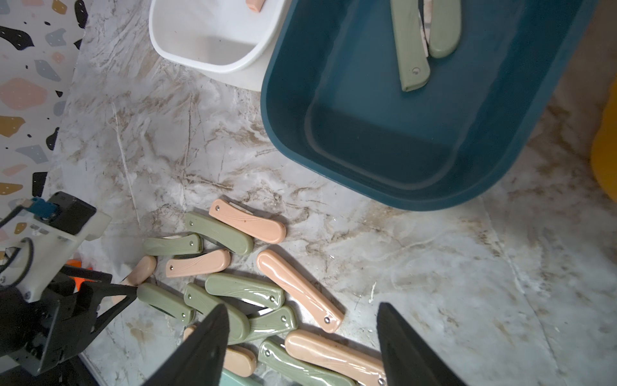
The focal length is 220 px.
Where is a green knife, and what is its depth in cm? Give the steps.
Location: (258, 292)
Edge pixels: (242, 300), (248, 278)
Size in pixels = √((248 − 242)² + (300 − 278)²) = 23 px
Actual size ≈ 2.2 cm
Depth = focal length × actual size ÷ size in pixels = 220 × 2.2 ÷ 23 = 21.0 cm
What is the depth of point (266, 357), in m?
0.214
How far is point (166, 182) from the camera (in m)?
0.295
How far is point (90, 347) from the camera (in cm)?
33.8
